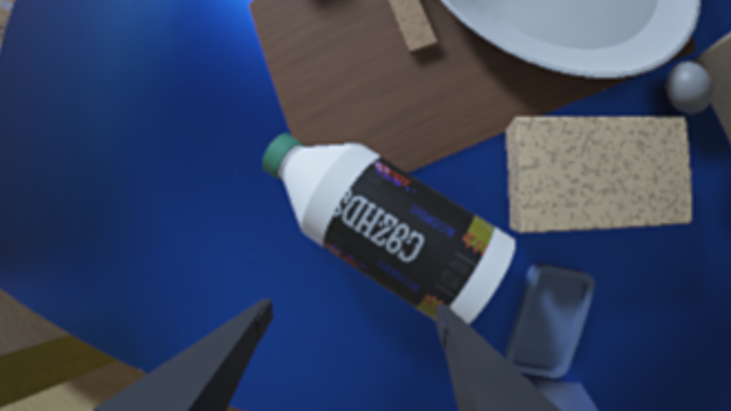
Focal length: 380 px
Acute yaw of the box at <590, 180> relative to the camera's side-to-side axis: 2 deg
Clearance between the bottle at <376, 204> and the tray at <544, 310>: 3 cm
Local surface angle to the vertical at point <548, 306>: 90 deg
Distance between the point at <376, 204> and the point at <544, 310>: 15 cm
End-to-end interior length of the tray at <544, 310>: 7 cm
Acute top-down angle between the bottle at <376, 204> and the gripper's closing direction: 31 deg
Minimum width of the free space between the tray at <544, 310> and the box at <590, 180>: 3 cm
